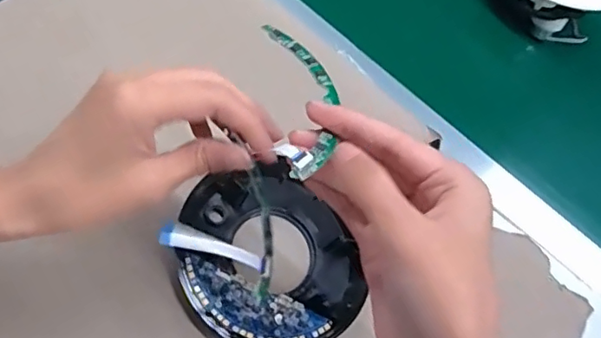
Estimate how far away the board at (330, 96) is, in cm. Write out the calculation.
Edges: (275, 27), (303, 181)
True span ≈ 7.4 cm
Span in pixels = √((303 - 275)² + (181 - 27)²) = 157 px
Focal length ≈ 550 px
Distance from the camera = focal length × true span / span in pixels = 550 × 7.4 / 157 = 25.9 cm
